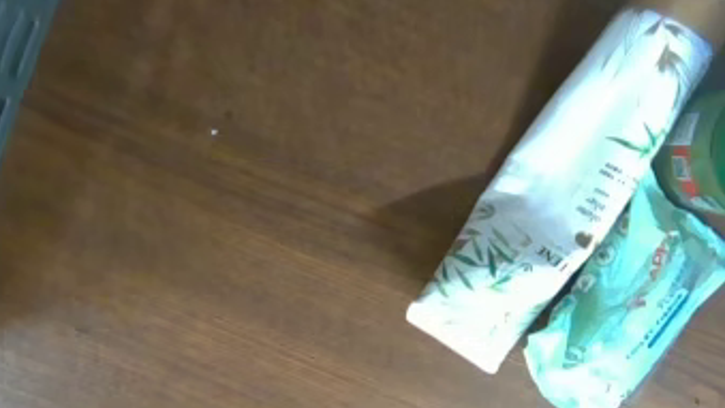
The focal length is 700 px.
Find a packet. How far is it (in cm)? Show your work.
Position in the image: (664, 261)
Opposite edges: (545, 396), (694, 216)
Size in pixels = √((694 - 545)² + (396 - 216)²) = 234 px
Real size ≈ 11.8 cm
Distance = focal length × real size / size in pixels = 700 × 11.8 / 234 = 35.3 cm
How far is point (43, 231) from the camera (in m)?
0.357
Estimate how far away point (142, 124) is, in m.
0.351
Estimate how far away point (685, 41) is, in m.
0.305
